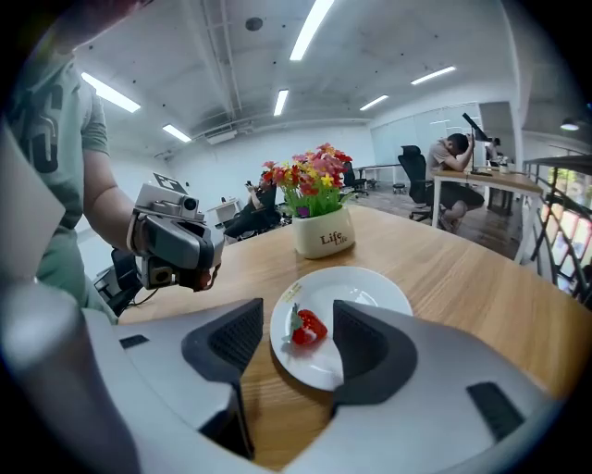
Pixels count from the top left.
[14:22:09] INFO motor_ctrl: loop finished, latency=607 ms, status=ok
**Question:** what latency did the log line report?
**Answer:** 607 ms

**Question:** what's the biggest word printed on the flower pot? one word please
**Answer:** life

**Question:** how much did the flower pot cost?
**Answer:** there's no way to tell what the pot cost from this photo.

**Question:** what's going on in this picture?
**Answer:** a gripper is reaching toward a red and white item on a plate, on a wooden table with a pot of colorful flowers, in an office with a few people around.

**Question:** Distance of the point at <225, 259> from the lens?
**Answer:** 0.36 meters, roughly.

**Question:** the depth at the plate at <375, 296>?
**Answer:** Estimated at 0.15 meters.

